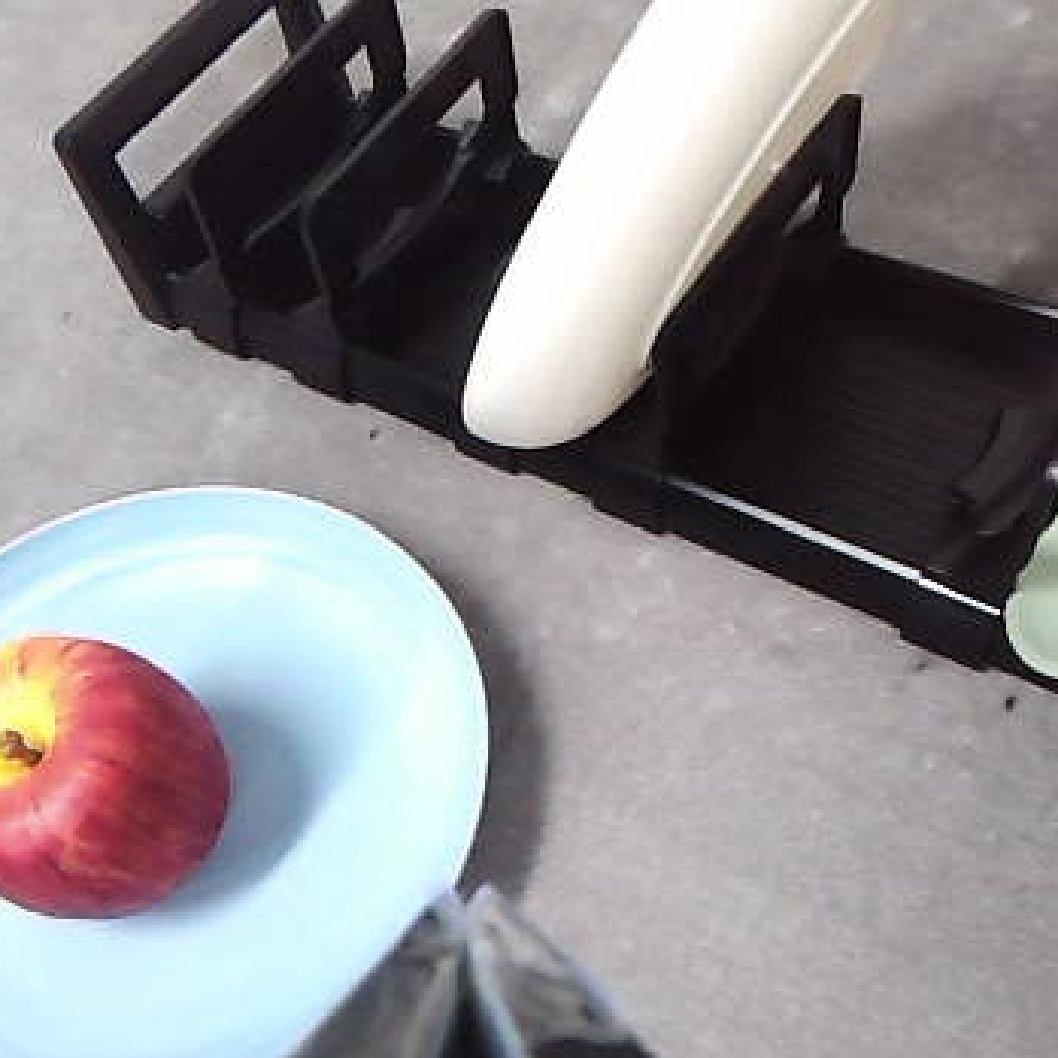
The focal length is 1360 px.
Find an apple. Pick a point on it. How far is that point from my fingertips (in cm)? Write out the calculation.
Where the fingertips would meet: at (465, 935), depth ≈ 13.4 cm
Apple: at (74, 768), depth ≈ 32.8 cm
Ahead = object depth - fingertip depth = 32.8 - 13.4 = 19.4 cm
Right of the fingertips ≈ -9.4 cm
Down from the fingertips ≈ -0.3 cm
Distance = sqrt(ahead^2 + right^2 + down^2) = sqrt(19.4^2 + (-9.4)^2 + (-0.3)^2) = 21.6 cm
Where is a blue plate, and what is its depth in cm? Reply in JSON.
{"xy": [1, 1026], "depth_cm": 36.3}
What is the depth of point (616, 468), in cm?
40.4
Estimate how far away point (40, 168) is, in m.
0.57
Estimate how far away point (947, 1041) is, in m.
0.32
